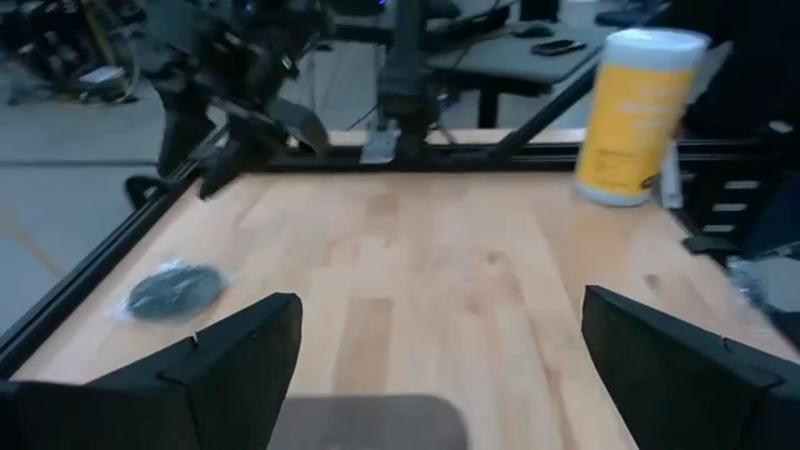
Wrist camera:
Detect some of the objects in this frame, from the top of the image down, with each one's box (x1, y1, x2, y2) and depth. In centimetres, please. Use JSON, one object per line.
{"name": "black computer mouse", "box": [511, 22, 554, 39], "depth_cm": 117.1}
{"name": "gray desk", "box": [428, 24, 608, 128], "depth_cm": 94.5}
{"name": "yellow cylindrical container", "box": [576, 29, 708, 206], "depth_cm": 46.6}
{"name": "black smartphone", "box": [530, 39, 586, 56], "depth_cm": 100.0}
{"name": "clear plastic bag", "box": [115, 260, 229, 322], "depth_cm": 43.7}

